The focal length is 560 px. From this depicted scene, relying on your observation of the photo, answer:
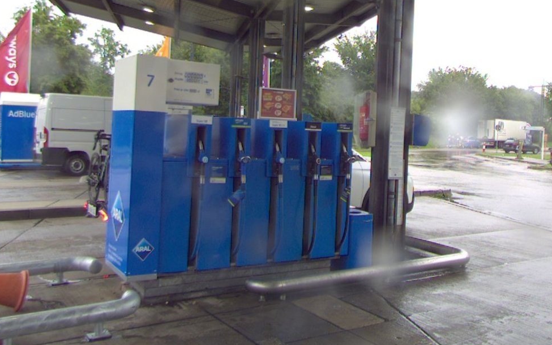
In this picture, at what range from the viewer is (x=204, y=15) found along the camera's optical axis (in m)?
20.5

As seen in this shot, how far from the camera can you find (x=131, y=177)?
4.63 metres

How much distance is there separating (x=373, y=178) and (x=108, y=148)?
3.02 m

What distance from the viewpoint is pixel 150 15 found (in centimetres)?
2146

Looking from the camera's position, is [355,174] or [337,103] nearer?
[355,174]

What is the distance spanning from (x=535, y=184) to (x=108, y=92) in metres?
14.9

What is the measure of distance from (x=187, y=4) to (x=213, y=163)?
51.2 feet

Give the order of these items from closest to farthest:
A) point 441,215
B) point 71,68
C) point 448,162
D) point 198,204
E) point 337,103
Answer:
point 198,204 → point 441,215 → point 71,68 → point 337,103 → point 448,162

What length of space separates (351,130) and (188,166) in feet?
6.54

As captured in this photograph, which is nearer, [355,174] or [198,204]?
[198,204]

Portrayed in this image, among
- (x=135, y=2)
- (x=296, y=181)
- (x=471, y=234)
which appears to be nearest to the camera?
(x=296, y=181)

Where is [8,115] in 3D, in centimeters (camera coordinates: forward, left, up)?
(1887, 893, 185)

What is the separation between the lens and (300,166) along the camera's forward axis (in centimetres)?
549

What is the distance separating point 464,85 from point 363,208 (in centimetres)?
7303

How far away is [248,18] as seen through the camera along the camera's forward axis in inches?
688

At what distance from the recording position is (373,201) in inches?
252

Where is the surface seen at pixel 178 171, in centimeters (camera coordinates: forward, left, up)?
(485, 84, 1)

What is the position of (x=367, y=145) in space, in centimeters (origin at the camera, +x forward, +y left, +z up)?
(634, -105, 29)

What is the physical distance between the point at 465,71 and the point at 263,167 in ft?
256

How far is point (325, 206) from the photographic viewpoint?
5.69 m

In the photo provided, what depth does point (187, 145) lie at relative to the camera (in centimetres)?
484

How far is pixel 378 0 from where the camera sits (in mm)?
6239

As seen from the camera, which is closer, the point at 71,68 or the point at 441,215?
the point at 441,215
